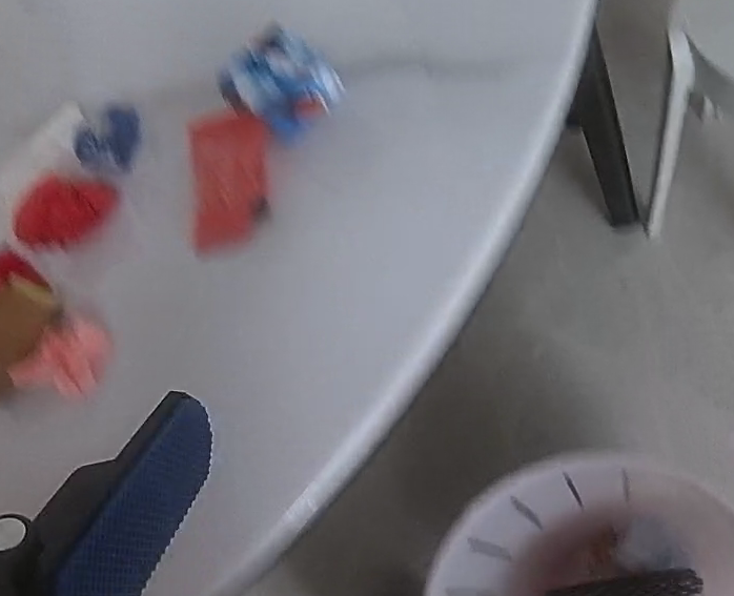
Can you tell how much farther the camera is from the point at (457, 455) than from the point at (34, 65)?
44.8 centimeters

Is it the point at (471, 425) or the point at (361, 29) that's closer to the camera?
The point at (361, 29)

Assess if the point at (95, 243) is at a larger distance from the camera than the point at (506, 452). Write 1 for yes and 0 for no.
0

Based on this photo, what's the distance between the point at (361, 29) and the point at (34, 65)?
38.8 centimeters

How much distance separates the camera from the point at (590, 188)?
110.9 centimeters

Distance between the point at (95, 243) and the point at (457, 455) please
74.9 centimeters

